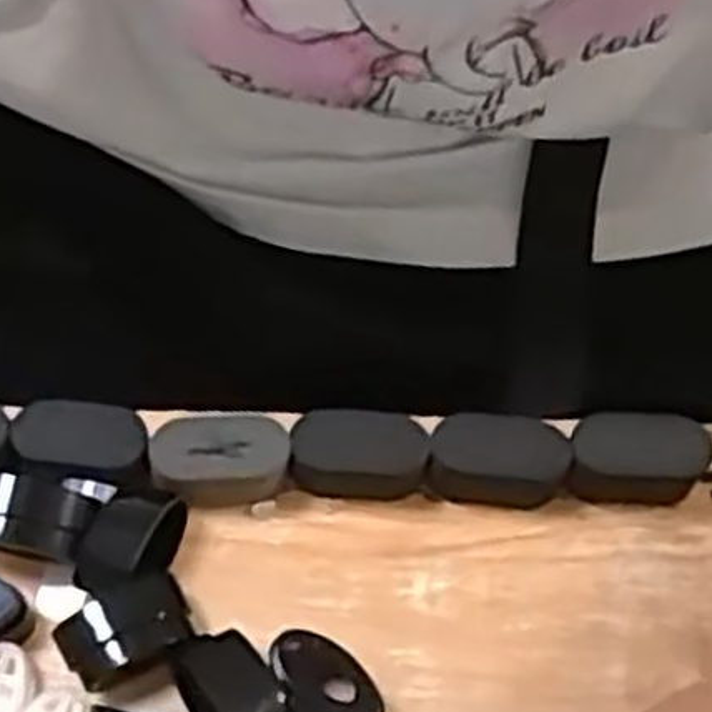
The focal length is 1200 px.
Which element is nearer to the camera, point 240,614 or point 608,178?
point 240,614

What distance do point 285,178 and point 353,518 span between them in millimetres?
132

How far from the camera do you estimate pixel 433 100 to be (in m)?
0.33

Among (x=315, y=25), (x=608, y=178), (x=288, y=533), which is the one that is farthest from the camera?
(x=608, y=178)

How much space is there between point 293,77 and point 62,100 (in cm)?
12.1

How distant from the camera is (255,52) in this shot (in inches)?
12.49

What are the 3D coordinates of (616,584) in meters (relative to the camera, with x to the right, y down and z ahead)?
(0.070, 0.062, 0.332)

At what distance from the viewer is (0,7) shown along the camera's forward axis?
43.1 centimetres

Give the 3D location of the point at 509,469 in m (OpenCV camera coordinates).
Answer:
(0.041, 0.031, 0.328)

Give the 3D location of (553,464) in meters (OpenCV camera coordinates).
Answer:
(0.053, 0.029, 0.328)

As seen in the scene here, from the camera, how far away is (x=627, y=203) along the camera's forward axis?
15.99 inches

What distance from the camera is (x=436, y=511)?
341 millimetres

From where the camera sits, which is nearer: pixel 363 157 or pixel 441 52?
pixel 441 52

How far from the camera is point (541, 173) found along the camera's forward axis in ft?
1.30

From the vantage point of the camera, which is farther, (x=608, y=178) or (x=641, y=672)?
(x=608, y=178)

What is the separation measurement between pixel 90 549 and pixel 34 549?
0.02 metres

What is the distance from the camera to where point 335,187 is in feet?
1.36

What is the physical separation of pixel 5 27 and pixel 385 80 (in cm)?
17.7

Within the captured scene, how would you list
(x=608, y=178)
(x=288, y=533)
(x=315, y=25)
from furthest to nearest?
(x=608, y=178), (x=288, y=533), (x=315, y=25)

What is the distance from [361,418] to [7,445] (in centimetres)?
9.8

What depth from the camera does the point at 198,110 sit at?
40.0cm

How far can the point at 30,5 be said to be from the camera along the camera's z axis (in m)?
0.43

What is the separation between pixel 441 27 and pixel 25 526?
0.17 meters
